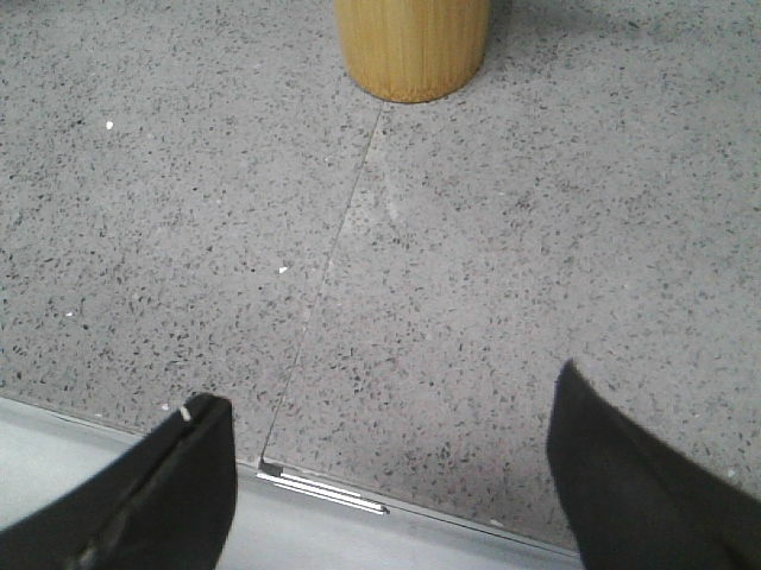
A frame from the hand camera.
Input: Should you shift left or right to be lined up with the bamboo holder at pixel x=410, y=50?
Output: right
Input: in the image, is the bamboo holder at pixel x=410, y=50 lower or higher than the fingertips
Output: higher
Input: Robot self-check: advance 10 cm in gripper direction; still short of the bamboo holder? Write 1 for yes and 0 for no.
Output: 1
